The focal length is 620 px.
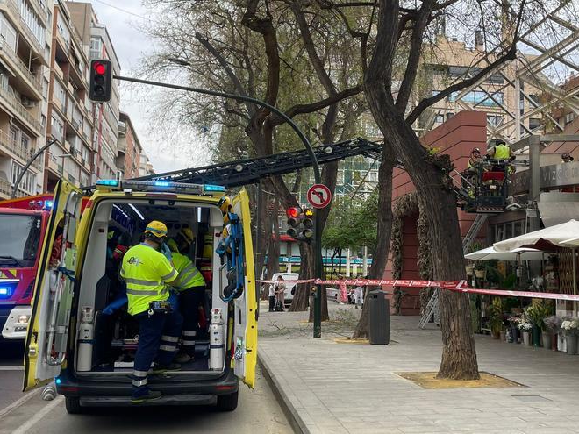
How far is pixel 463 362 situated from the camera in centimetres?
823

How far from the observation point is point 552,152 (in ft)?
61.7

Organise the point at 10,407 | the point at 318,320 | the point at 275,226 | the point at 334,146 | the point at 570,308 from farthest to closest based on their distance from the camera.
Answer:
the point at 275,226 → the point at 334,146 → the point at 318,320 → the point at 570,308 → the point at 10,407

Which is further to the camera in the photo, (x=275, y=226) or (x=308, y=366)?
(x=275, y=226)

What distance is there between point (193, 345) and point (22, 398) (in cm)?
234

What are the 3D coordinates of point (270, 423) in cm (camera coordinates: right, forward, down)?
(-20, 658, 218)

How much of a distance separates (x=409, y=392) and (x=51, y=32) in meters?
47.5

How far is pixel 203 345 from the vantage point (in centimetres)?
728

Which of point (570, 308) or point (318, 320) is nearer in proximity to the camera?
point (570, 308)

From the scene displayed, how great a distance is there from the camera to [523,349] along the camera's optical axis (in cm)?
1228

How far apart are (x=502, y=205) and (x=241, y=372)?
34.3 feet

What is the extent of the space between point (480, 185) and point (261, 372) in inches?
313

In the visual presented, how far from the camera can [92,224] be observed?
668 centimetres

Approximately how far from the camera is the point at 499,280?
15.3 m

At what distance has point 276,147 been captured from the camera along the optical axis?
28.7 metres

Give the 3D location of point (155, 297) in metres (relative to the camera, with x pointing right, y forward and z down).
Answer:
(-1.29, 6.07, 0.78)

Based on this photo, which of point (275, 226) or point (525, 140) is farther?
point (275, 226)

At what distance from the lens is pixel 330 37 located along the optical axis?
714 inches

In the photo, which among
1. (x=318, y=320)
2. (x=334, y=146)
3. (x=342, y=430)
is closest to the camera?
(x=342, y=430)

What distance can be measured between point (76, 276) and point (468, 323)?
5.00 m

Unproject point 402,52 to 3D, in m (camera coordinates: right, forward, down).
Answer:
(3.34, 18.33, -4.89)

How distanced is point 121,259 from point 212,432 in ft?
7.71

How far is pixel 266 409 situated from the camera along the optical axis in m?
7.35
